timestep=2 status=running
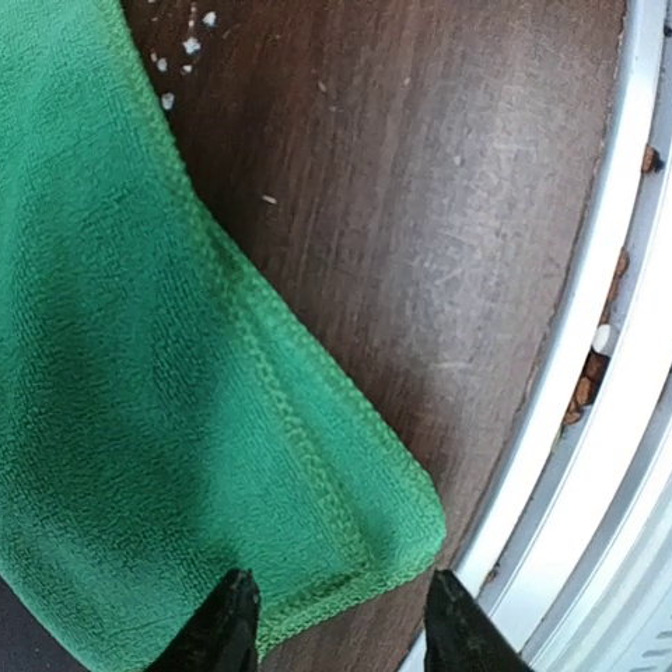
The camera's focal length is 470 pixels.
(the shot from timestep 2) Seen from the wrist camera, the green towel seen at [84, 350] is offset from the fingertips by 6.3 centimeters to the left.
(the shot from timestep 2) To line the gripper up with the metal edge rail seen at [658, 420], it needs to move 9.2 centimeters to the right.
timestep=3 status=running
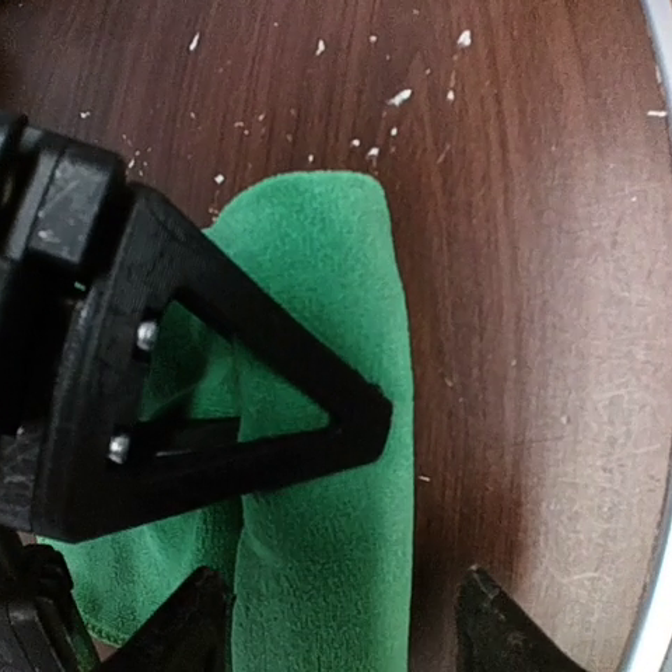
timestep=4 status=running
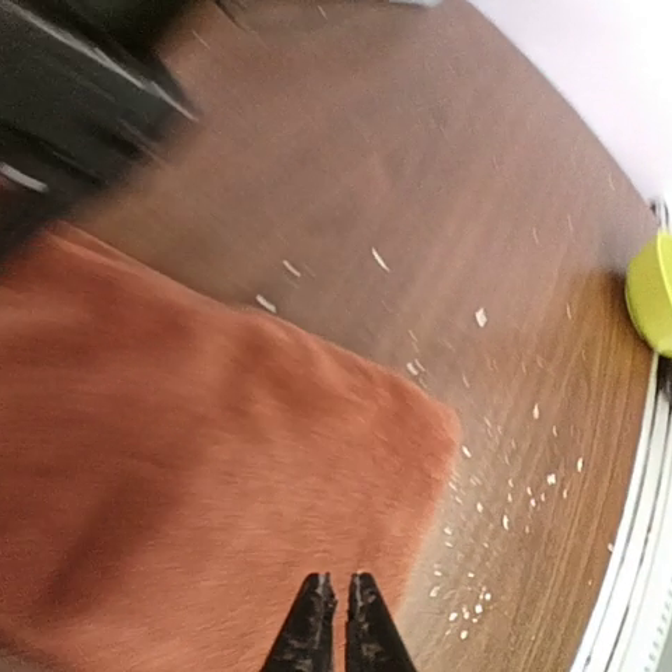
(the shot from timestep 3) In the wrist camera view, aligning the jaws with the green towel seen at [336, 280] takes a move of 0.1 centimeters to the left and 5.3 centimeters up.
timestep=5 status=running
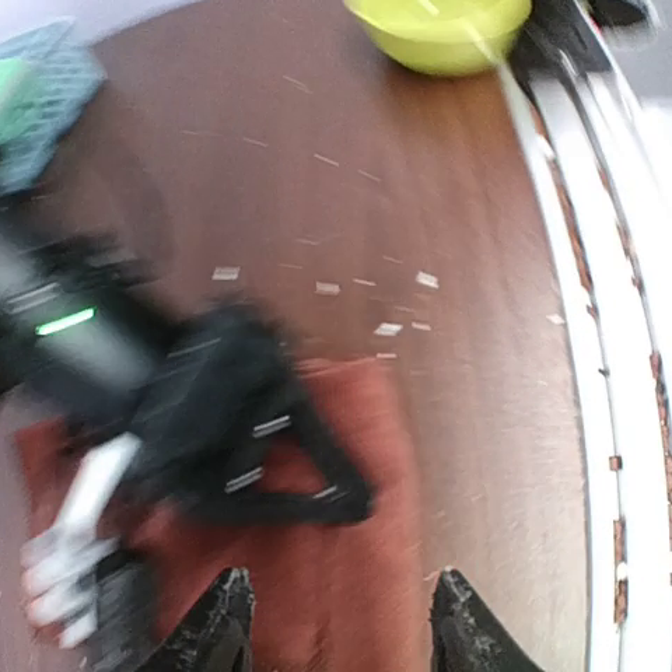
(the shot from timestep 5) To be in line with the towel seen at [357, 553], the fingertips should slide 0.9 centimeters to the right.
